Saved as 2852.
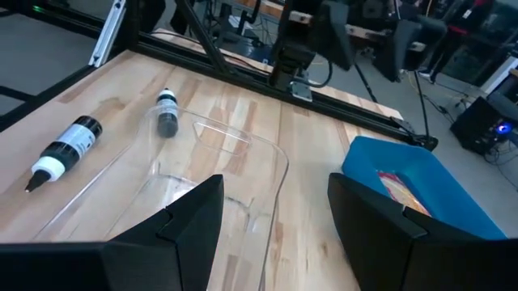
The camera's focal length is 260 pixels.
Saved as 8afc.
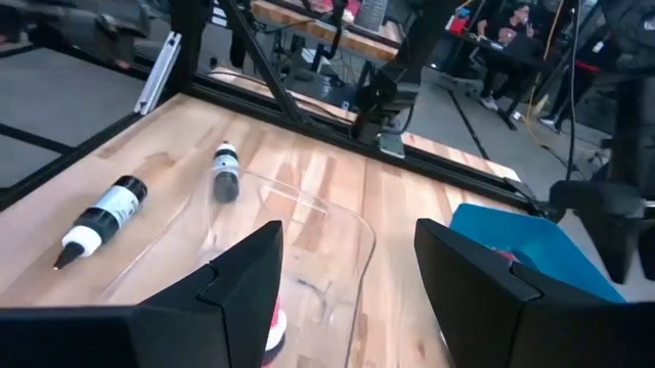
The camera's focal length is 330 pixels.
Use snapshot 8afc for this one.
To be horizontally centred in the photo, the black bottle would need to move right.
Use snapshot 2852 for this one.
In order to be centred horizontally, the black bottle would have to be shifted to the right.
